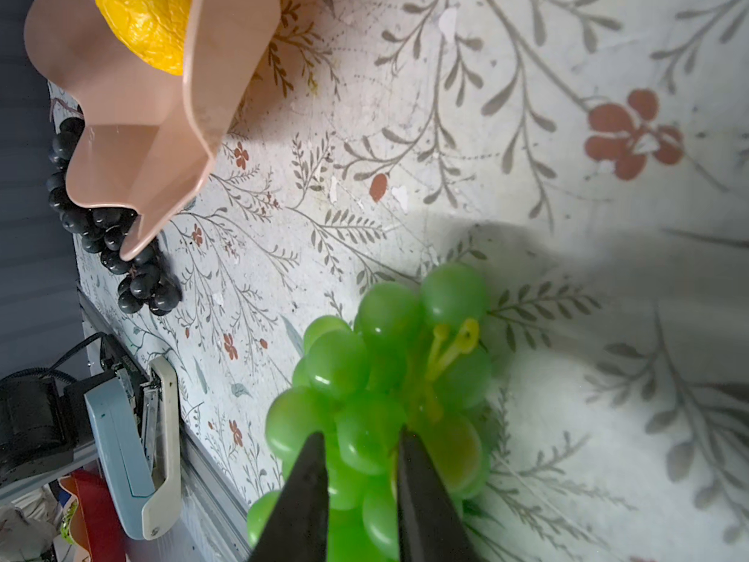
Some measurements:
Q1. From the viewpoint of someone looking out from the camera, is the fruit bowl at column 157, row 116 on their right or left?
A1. left

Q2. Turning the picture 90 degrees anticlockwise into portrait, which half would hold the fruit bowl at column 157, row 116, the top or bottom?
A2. bottom

